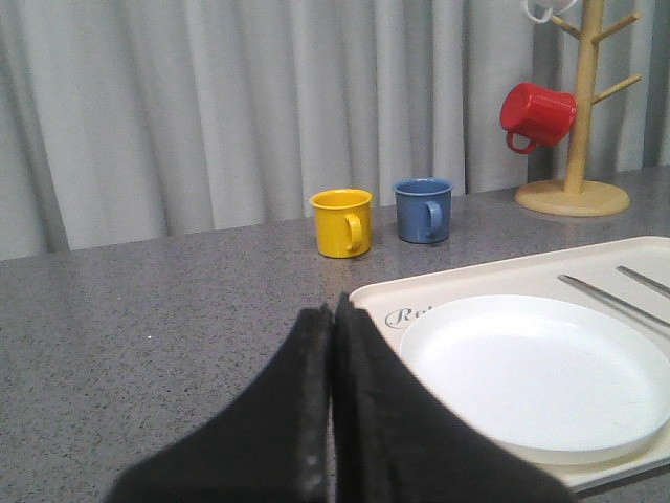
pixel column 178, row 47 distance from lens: 69.5 cm
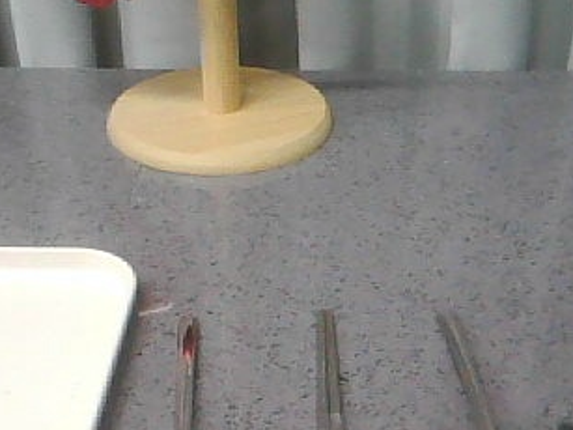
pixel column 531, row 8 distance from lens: 68.5 cm
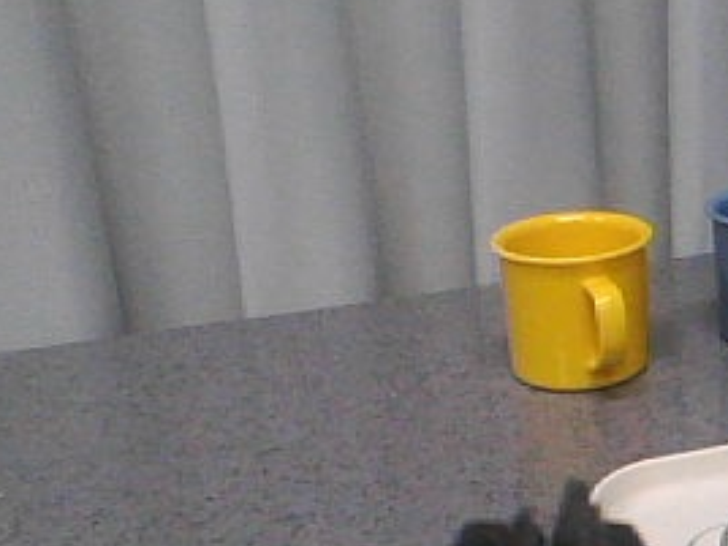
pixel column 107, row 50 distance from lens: 75.5 cm
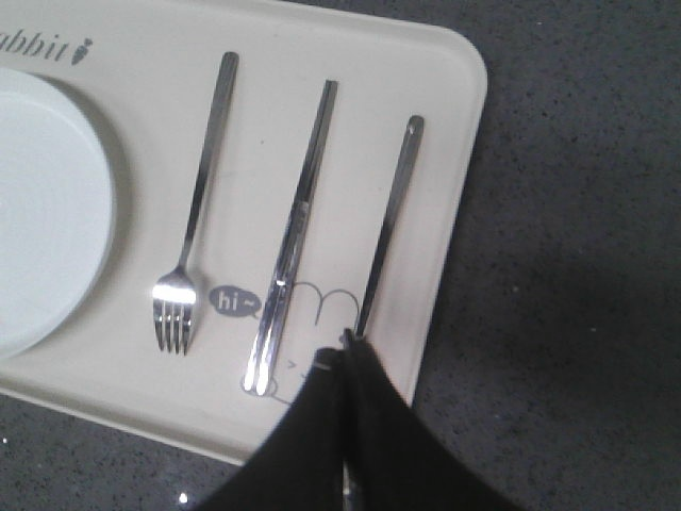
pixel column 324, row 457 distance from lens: 7.4 cm
